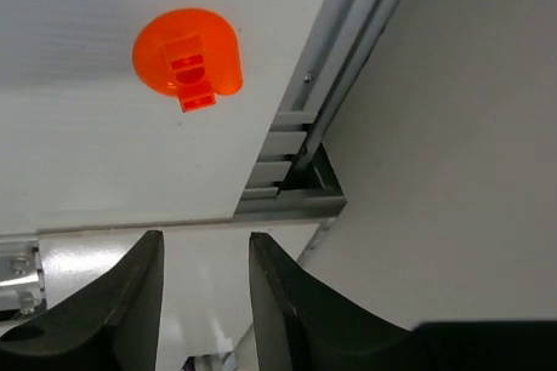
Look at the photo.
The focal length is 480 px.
Would the horizontal pixel coordinate of the centre be larger than that of the small round orange dish at (158, 52)?
yes

Relative to the orange brick at (191, 78), is steering to the left a move away from or toward it?
toward

